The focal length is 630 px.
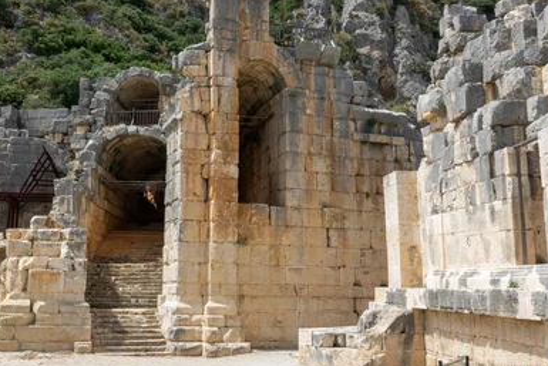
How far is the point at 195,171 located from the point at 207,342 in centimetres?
366

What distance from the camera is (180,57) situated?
14.2 metres

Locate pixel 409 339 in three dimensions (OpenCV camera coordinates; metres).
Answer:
(1.91, 2.23, 9.33)

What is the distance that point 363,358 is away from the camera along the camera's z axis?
30.6 feet

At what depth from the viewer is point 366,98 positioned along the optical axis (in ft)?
54.1

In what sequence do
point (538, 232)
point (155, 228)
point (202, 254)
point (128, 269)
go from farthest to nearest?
point (155, 228) → point (128, 269) → point (202, 254) → point (538, 232)

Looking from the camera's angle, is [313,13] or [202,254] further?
[313,13]

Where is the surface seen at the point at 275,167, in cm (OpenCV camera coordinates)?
(2, -39, 1564)

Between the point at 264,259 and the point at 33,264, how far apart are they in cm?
494

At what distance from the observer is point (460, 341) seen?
8337 mm

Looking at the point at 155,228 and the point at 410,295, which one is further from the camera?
the point at 155,228

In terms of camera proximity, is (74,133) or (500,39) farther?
(74,133)

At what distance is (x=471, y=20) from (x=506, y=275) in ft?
13.2

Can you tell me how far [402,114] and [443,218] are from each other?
795 centimetres

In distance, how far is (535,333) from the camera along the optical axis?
6789 mm

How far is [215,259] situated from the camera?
44.5 feet

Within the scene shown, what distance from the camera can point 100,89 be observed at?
25.0m

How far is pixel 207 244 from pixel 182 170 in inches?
66.9

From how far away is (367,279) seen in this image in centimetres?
1506

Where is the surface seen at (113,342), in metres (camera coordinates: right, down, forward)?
(-3.22, 3.19, 12.53)

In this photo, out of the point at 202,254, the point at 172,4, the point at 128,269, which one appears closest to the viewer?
the point at 202,254

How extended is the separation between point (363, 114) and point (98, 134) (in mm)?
8675

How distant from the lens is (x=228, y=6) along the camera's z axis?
14629 mm
